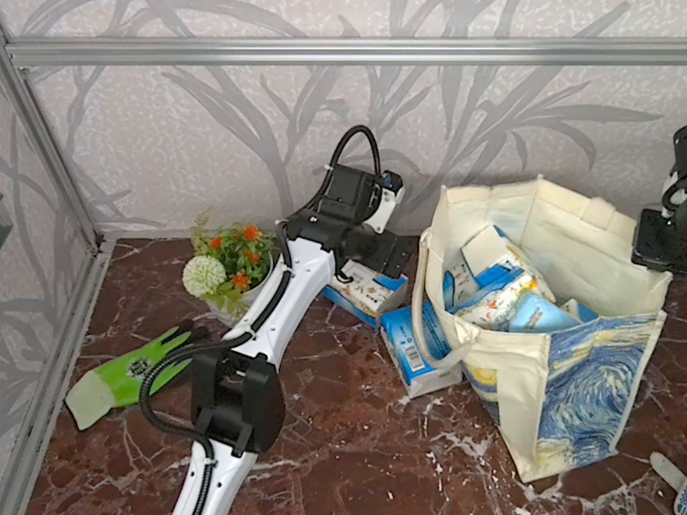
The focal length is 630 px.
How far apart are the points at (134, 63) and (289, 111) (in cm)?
25.3
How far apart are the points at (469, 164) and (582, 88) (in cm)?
22.8
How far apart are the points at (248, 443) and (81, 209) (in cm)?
71.7
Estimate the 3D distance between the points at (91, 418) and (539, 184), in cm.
75.7
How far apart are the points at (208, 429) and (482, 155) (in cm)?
70.6
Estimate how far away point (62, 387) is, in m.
1.040
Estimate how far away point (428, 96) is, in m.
1.051
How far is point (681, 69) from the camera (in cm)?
101.0
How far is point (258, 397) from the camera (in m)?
0.677
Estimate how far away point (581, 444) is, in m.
0.920
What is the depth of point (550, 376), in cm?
77.8
